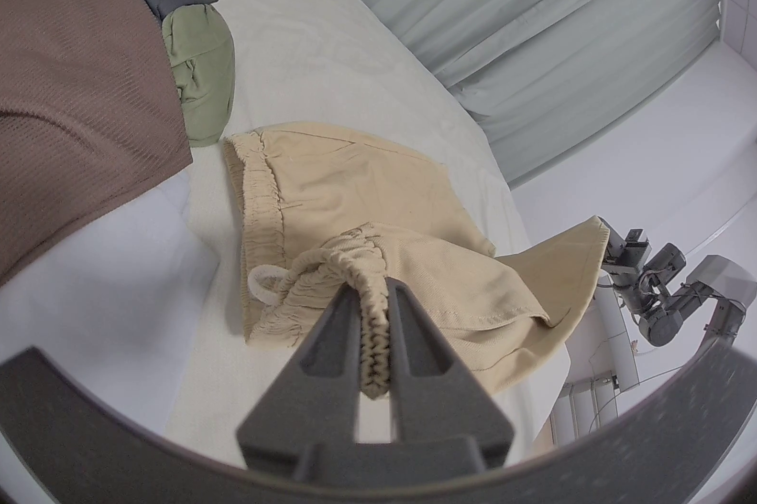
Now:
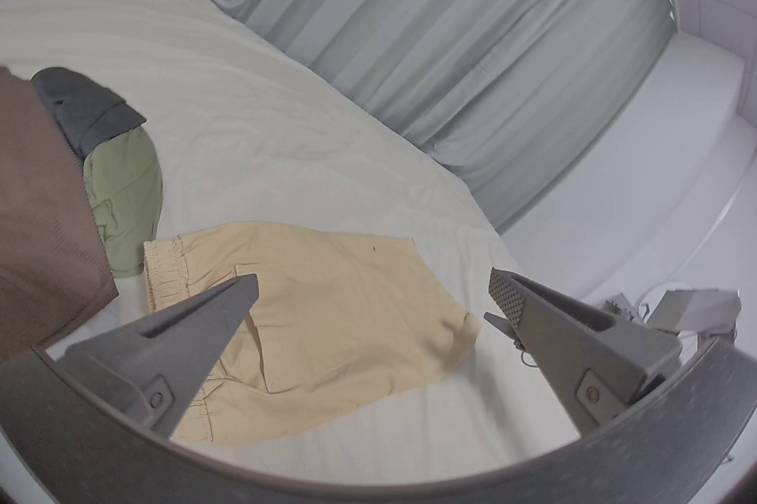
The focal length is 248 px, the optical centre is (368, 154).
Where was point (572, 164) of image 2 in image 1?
[590, 138]
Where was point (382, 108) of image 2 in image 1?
[419, 43]
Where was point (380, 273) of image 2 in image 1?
[424, 186]
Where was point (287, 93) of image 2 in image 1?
[336, 9]
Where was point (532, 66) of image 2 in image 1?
[574, 30]
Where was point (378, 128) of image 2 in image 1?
[413, 61]
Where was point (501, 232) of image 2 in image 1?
[511, 187]
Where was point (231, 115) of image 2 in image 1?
[290, 15]
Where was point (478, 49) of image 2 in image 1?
[525, 1]
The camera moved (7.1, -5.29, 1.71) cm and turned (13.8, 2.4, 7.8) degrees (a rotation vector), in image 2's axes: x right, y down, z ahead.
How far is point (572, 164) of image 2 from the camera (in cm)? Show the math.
Same point in image 1: (590, 138)
Lens distortion: too large to triangulate
Estimated depth ≈ 170.8 cm
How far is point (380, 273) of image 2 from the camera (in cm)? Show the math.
Same point in image 1: (424, 186)
Lens distortion: small
With the camera's turn undone = (424, 186) rotated by (-13.8, -2.4, -7.8) degrees = (424, 241)
Parallax in x = 424 − 380 = 44 px
Pixels from centre = 424 − 368 = 56 px
Depth = (focal length × move right − pixels from centre × move ahead) / parallax = (248 × 7.1 − 56 × 1.71) / 44 = (1760.8 − 95.76) / 44 = 1665.04 / 44 = 37.8 cm
